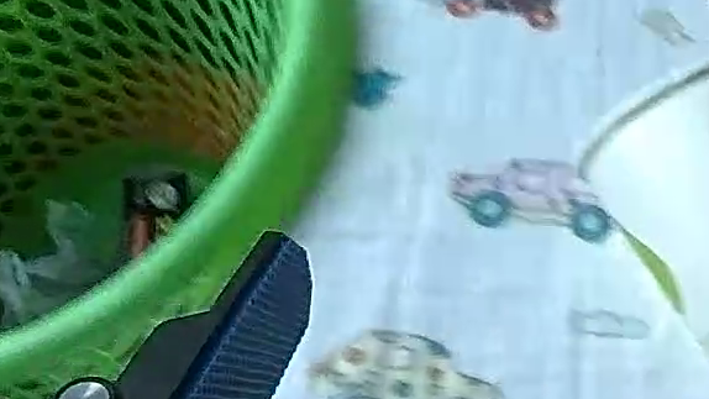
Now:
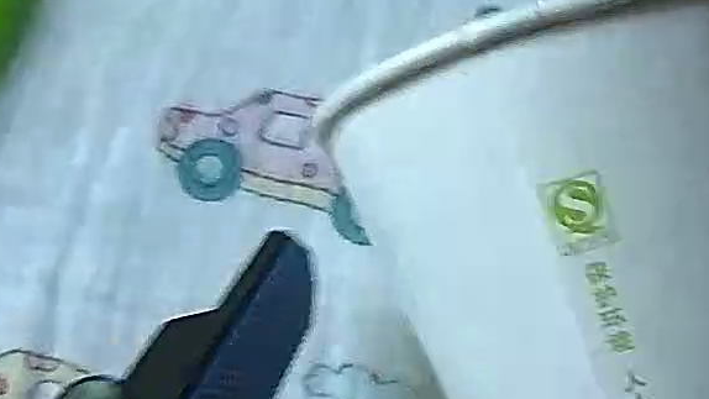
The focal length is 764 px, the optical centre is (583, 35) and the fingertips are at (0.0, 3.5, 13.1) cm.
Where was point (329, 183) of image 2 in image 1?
[568, 209]
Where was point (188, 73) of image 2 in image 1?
[463, 153]
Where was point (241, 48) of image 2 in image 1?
[495, 136]
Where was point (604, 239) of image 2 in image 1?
out of view
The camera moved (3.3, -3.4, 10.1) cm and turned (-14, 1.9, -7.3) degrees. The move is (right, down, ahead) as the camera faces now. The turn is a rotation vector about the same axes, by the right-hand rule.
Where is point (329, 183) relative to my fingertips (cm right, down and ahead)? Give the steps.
In image 1: (568, 209)
Lens distortion: too large to triangulate
Depth ≈ 13.9 cm
Right of the camera ≈ -4.9 cm
Down from the camera ≈ 2.8 cm
Offset = (right, down, depth) − fingertips = (-4.9, 2.8, 13.9) − (0.0, 3.5, 13.1) = (-4.9, -0.7, 0.8) cm
Between the fingers? maybe
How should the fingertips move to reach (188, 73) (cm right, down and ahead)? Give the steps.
In image 1: (463, 153)
Lens distortion: too large to triangulate
Depth ≈ 13.8 cm
Right of the camera ≈ -7.9 cm
Down from the camera ≈ 0.8 cm
Offset = (right, down, depth) − fingertips = (-7.9, 0.8, 13.8) − (0.0, 3.5, 13.1) = (-7.9, -2.7, 0.7) cm
Between the fingers? no
